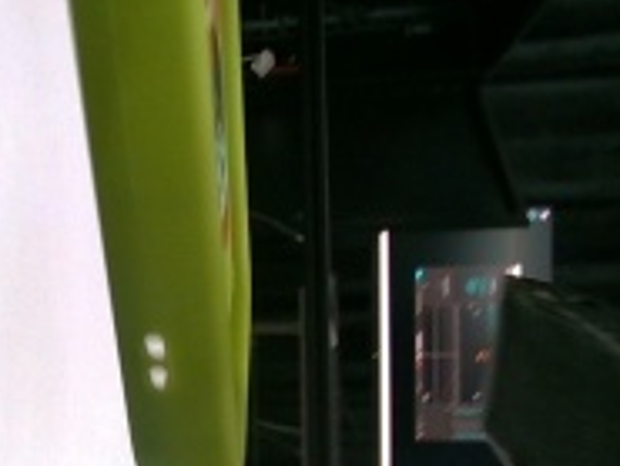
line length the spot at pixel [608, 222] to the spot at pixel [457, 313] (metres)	0.6
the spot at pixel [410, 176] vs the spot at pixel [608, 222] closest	spot at pixel [410, 176]
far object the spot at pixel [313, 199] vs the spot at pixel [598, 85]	spot at pixel [598, 85]
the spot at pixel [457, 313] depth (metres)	1.5
